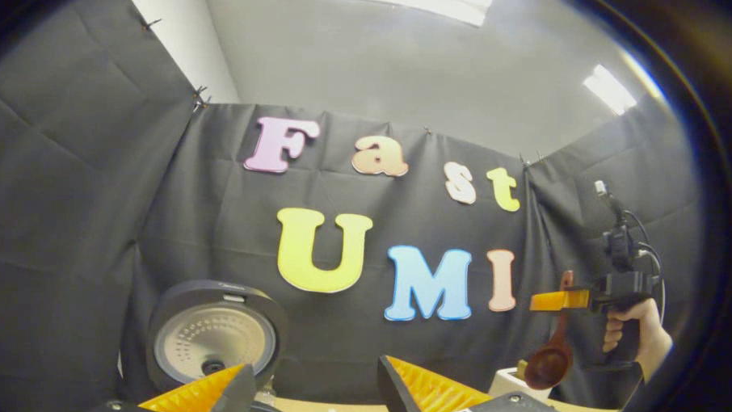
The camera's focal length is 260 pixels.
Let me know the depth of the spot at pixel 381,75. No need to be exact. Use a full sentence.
The distance from the camera to the spot at pixel 381,75 is 90 inches.
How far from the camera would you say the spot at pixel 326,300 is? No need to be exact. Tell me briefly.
The depth of the spot at pixel 326,300 is 33 inches.
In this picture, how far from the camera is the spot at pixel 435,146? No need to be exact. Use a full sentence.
The z-distance from the camera to the spot at pixel 435,146 is 54 inches.
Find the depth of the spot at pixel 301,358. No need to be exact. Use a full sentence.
The spot at pixel 301,358 lies at roughly 28 inches from the camera.
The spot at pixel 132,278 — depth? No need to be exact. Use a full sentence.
The camera sees the spot at pixel 132,278 at a depth of 23 inches.
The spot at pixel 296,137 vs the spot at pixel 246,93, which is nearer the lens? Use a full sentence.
Between the spot at pixel 296,137 and the spot at pixel 246,93, the one more in the foreground is the spot at pixel 296,137.
